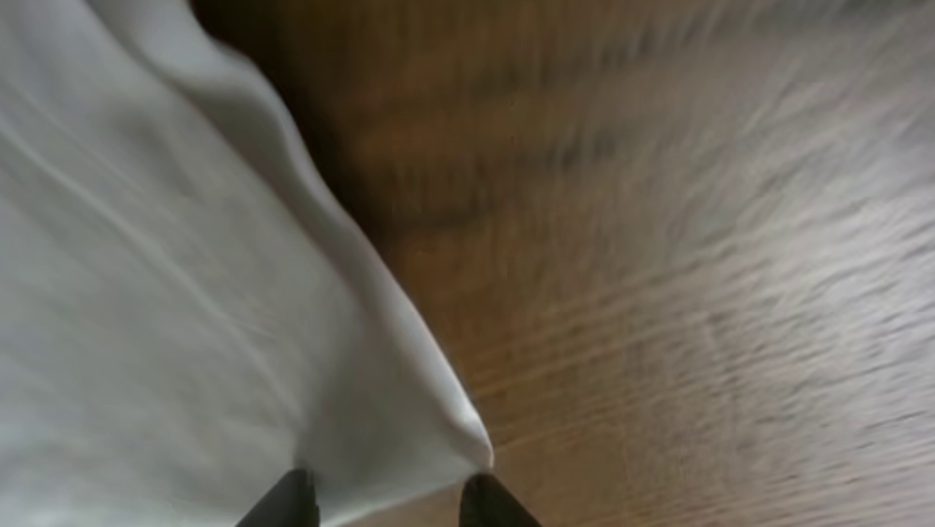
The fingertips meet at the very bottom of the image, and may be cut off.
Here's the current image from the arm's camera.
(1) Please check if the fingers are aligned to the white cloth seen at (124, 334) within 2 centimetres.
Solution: no
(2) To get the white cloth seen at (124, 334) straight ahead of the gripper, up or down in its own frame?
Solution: You'd move up.
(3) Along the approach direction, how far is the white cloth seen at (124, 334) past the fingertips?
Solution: Estimated 0.011 metres.
